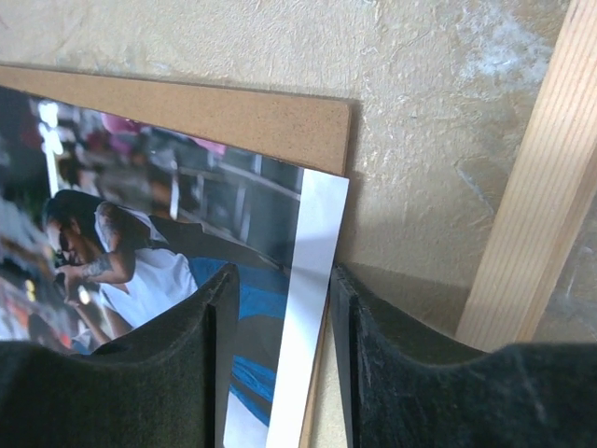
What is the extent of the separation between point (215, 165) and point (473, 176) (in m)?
0.10

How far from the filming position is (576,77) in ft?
0.30

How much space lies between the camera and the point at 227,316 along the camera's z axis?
0.371ft

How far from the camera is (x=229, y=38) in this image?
15.1 centimetres

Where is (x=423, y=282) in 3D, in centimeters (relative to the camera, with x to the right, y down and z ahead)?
(4.2, 2.0, 13.8)

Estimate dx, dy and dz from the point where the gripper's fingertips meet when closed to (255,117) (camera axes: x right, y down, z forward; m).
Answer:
(-0.011, -0.058, 0.004)

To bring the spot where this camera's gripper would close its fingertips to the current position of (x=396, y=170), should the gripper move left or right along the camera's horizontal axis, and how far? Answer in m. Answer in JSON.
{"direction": "right", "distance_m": 0.037}

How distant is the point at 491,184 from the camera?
0.393 ft

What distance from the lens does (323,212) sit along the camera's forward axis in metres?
0.15

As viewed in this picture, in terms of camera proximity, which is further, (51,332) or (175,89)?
(51,332)

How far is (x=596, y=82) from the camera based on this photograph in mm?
88

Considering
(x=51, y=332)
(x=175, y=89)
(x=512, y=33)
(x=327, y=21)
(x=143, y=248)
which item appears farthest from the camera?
(x=51, y=332)

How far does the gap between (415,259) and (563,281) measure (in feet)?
0.14

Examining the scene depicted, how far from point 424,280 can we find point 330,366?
0.06 metres

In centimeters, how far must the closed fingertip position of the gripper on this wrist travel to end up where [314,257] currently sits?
1.4

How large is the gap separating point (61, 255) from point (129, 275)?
64mm

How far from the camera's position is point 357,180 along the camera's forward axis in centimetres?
14.0

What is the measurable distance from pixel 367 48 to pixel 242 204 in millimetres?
75

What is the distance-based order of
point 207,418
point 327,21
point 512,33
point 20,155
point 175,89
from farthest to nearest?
point 20,155 > point 175,89 > point 327,21 > point 512,33 > point 207,418

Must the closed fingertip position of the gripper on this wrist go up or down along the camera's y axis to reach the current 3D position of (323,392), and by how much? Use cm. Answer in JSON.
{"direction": "down", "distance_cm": 5.4}

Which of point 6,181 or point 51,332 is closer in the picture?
point 6,181

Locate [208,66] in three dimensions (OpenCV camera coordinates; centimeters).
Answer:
(-3.5, -6.2, 15.9)

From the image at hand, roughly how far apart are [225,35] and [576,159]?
121 mm

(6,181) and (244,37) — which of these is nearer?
(244,37)

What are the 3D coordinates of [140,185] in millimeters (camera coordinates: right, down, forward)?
(-75, -18, 190)

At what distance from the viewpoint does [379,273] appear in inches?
5.71

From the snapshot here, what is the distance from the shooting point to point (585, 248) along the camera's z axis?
11.2 cm
